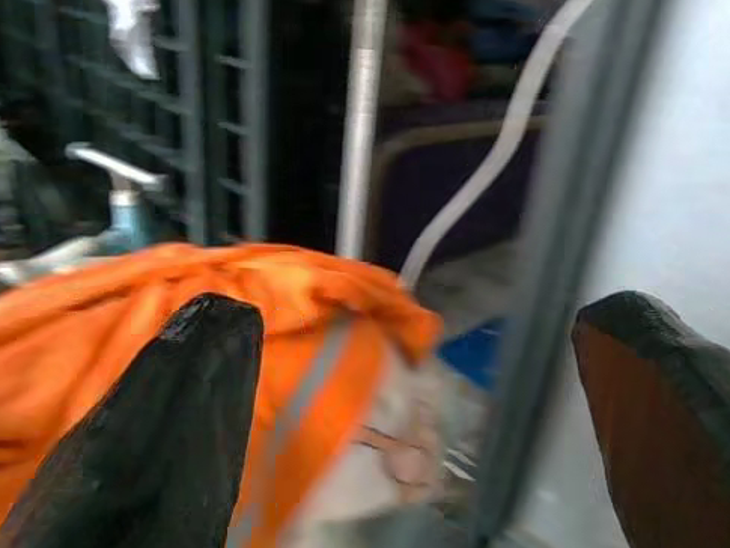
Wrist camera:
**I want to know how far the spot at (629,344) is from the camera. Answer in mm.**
About 83 millimeters.

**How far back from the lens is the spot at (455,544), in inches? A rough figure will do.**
About 42 inches.

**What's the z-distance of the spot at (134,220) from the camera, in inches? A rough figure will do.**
About 53 inches.

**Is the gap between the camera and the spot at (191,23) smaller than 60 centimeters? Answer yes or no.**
No.

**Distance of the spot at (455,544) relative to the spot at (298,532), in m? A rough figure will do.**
About 0.81 meters.

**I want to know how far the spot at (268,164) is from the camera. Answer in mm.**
About 1182 millimeters.

